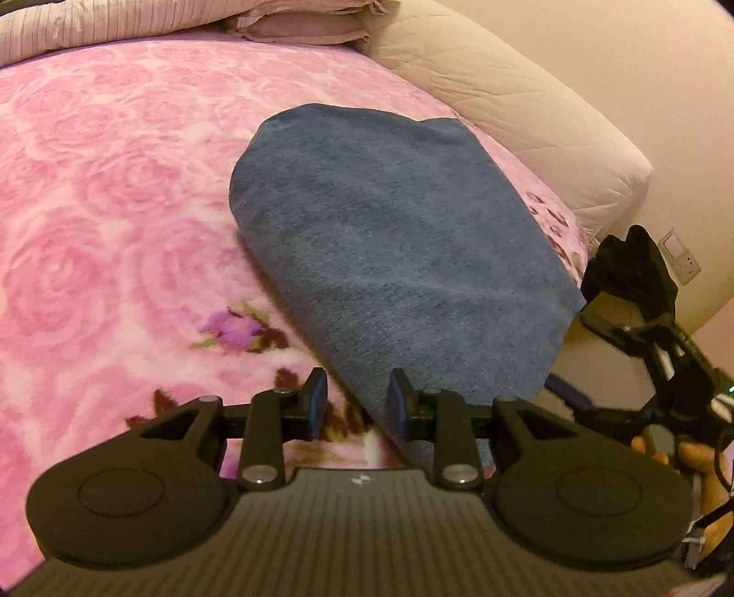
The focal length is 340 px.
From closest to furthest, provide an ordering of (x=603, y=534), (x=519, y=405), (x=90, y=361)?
(x=603, y=534) < (x=519, y=405) < (x=90, y=361)

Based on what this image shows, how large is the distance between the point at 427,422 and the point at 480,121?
85.3cm

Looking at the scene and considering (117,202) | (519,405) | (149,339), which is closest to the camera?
(519,405)

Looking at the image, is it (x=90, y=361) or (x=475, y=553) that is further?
(x=90, y=361)

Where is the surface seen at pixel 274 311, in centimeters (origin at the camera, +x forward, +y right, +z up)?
(21.7, -5.9, -0.9)

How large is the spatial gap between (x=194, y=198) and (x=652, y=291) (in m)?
0.749

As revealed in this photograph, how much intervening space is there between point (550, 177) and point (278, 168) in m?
0.773

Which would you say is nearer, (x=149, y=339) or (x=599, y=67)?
(x=149, y=339)

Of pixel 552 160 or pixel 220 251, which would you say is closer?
pixel 220 251

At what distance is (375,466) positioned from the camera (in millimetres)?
182

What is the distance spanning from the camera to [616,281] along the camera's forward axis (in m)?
0.561

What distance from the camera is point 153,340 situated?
0.545 ft

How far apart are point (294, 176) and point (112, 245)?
0.439 feet

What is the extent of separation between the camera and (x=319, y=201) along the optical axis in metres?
0.181

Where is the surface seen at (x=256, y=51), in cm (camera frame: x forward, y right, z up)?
(51.7, -21.4, 47.3)

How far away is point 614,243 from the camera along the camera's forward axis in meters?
0.598

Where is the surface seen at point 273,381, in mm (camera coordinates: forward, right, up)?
(188, -53, -48)

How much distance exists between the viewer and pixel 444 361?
0.166m

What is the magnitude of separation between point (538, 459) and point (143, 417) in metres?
0.171

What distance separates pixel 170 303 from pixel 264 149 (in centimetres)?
11.0

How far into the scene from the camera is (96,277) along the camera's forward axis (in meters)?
0.166

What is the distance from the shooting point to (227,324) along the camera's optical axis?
0.642 ft

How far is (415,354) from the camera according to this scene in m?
0.164
